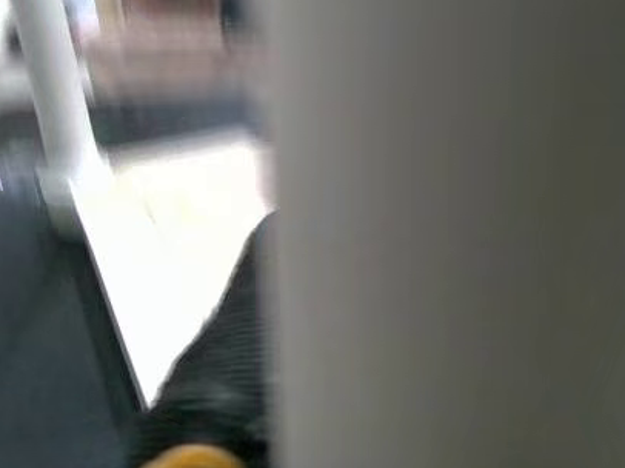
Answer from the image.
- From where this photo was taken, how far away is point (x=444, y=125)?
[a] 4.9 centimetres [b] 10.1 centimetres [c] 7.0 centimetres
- [a] 4.9 centimetres
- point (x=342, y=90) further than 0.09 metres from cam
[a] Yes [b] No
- [b] No
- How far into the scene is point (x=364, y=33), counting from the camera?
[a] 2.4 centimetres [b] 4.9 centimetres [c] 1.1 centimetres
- [b] 4.9 centimetres
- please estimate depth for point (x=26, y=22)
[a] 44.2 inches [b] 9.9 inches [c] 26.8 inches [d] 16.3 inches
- [d] 16.3 inches
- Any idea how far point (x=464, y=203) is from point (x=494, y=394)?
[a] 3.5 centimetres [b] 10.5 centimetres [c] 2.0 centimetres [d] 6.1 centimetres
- [c] 2.0 centimetres
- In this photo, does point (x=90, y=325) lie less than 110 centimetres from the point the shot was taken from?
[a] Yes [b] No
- [a] Yes
